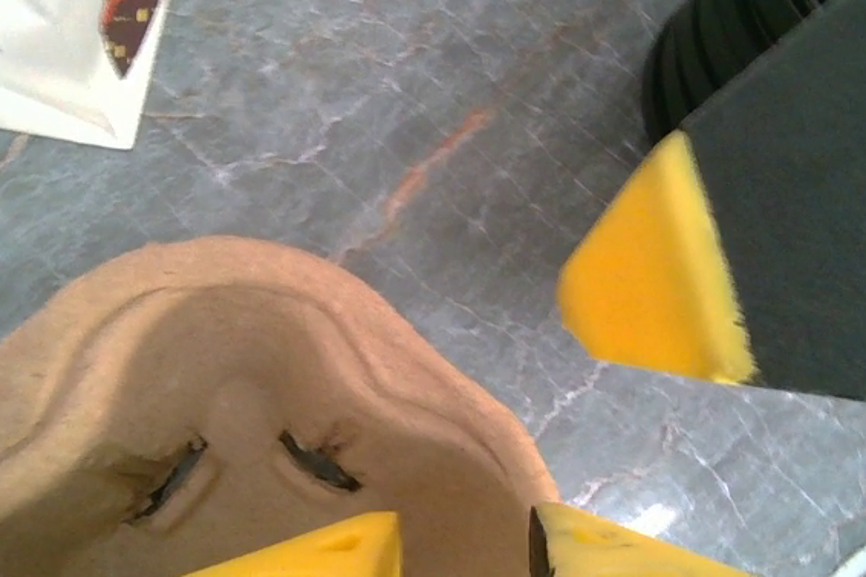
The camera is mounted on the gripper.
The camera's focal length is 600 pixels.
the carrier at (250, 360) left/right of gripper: left
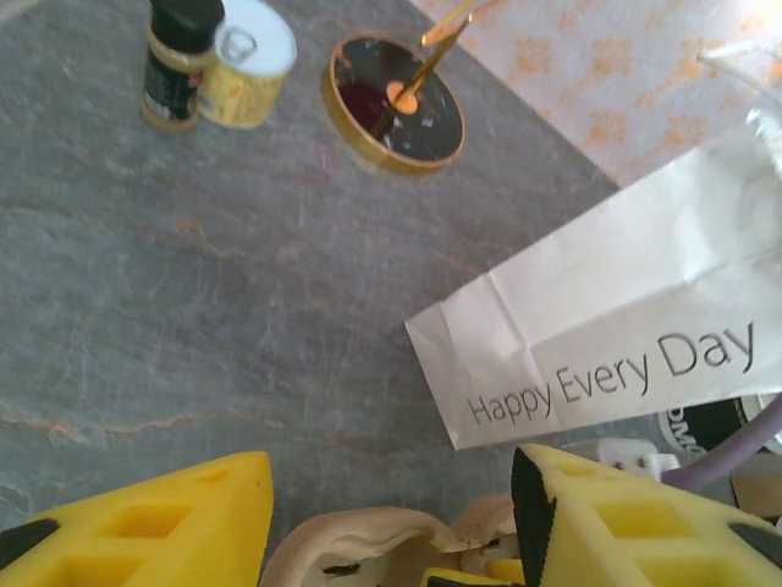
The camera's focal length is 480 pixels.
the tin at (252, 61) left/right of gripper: left
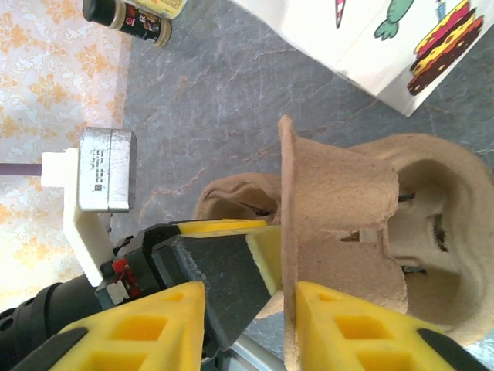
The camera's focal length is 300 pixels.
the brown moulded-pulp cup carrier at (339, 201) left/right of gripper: right
